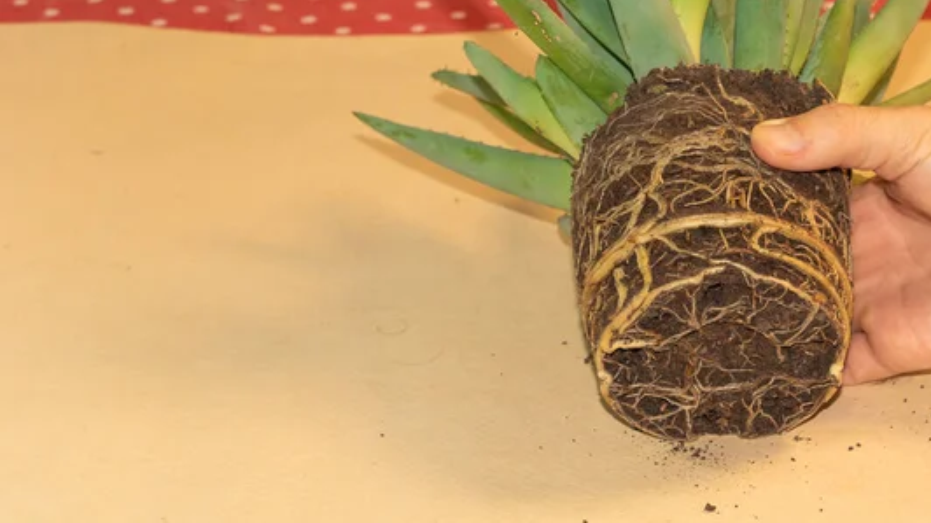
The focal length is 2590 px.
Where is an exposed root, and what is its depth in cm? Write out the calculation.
Pixel: (709, 259)
Opposite edges: (685, 70), (734, 431)
Span in the image = sqrt((734 - 685)^2 + (431 - 70)^2) = 364 px
Real span: about 11.7 cm
Distance = focal length * real span / span in the image = 2590 * 11.7 / 364 = 83.2 cm
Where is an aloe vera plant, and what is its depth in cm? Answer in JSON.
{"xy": [678, 105], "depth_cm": 84.9}
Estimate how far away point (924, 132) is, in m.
0.864
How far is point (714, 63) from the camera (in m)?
0.888
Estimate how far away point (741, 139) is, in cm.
83.7
